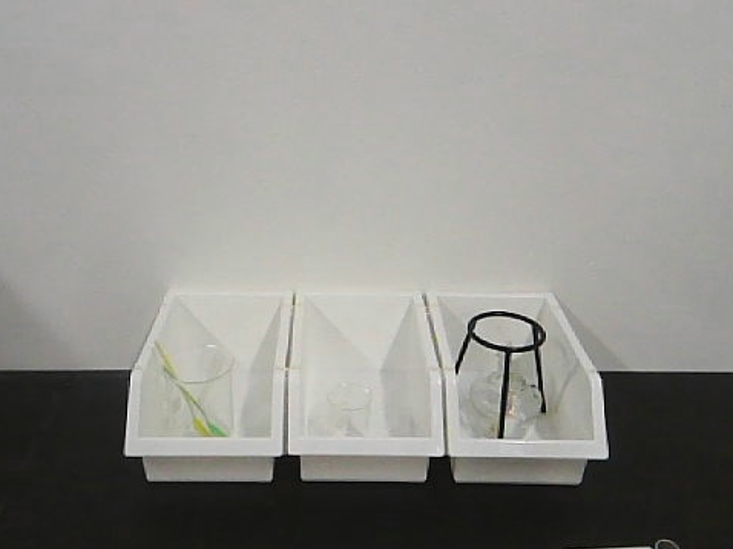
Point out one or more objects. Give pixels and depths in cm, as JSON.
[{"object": "small clear glass beaker", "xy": [347, 402], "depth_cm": 88.5}, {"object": "black wire tripod stand", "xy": [505, 332], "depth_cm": 92.0}, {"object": "clear glass flask", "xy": [483, 376], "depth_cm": 94.7}, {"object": "yellow green plastic dropper", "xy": [203, 420], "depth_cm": 84.0}]
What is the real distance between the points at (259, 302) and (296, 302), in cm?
4.9
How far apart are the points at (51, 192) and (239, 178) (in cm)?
22.1
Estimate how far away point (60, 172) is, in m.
0.862
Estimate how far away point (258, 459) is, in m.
0.752
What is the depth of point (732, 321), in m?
0.937
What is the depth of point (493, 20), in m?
0.794
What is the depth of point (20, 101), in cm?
83.5
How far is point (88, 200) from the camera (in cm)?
87.4
